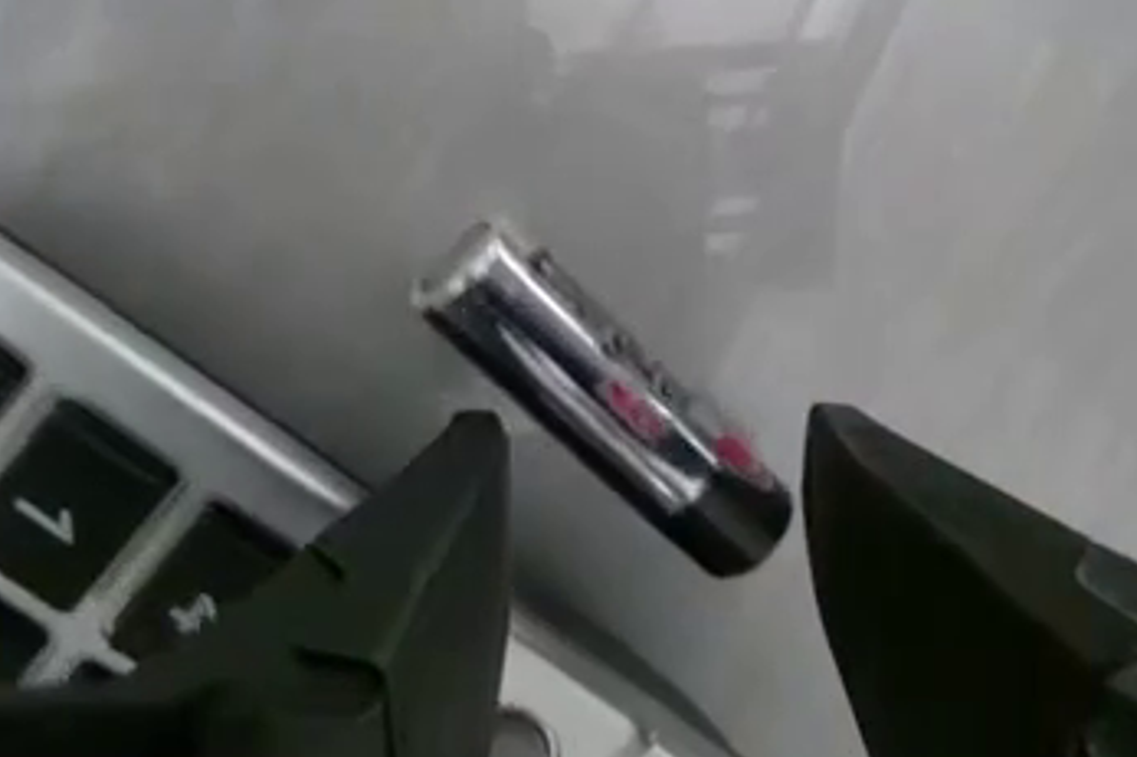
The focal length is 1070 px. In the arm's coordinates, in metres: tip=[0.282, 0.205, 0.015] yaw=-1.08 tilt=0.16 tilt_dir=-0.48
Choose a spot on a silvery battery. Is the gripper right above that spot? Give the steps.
Silvery battery: at (601, 401)
Going straight down, the gripper lands at: (672, 475)
Error right in the picture ≈ -0.007 m
Error up in the picture ≈ 0.010 m
Picture right, in the arm's axes = (cos(yaw), sin(yaw)) = (cos(-1.08), sin(-1.08)) = (0.471, -0.882)
Picture up, in the arm's axes = (-sin(yaw), cos(yaw)) = (0.882, 0.471)
Move = error right * picture right + error up * picture up = -0.007 * (0.471, -0.882) + 0.010 * (0.882, 0.471) = (0.006, 0.011) m
Target = tip + move = (0.282, 0.205) + (0.006, 0.011) = (0.288, 0.216) m
Length of the move = sqrt(0.006^2 + 0.011^2) = 0.013 m
Lined up (within 0.02 m)? 0.013 < 0.02, so yes
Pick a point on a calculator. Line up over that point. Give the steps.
Calculator: at (11, 522)
Going straight down, the gripper lands at: (672, 475)
Error right in the picture ≈ -0.062 m
Error up in the picture ≈ 0.001 m
Picture right, in the arm's axes = (cos(yaw), sin(yaw)) = (cos(-1.08), sin(-1.08)) = (0.471, -0.882)
Picture up, in the arm's axes = (-sin(yaw), cos(yaw)) = (0.882, 0.471)
Move = error right * picture right + error up * picture up = -0.062 * (0.471, -0.882) + 0.001 * (0.882, 0.471) = (-0.028, 0.055) m
Target = tip + move = (0.282, 0.205) + (-0.028, 0.055) = (0.254, 0.260) m
Length of the move = sqrt((-0.028)^2 + 0.055^2) = 0.062 m
Lined up before the move (within 0.02 m)? 0.062 >= 0.02, so no
